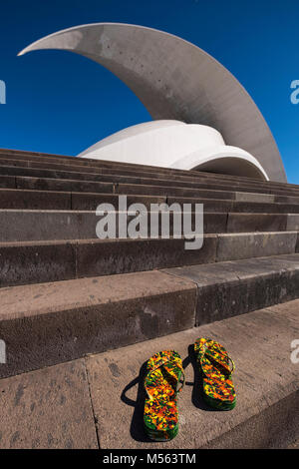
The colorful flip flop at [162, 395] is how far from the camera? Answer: ~62.2 cm
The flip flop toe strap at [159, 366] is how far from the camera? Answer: ~70.0 cm
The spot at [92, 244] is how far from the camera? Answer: ~96.7 cm
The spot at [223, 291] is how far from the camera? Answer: ~97.3 cm
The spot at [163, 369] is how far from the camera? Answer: ~69.3 cm
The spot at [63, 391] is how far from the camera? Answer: ~62.7 cm
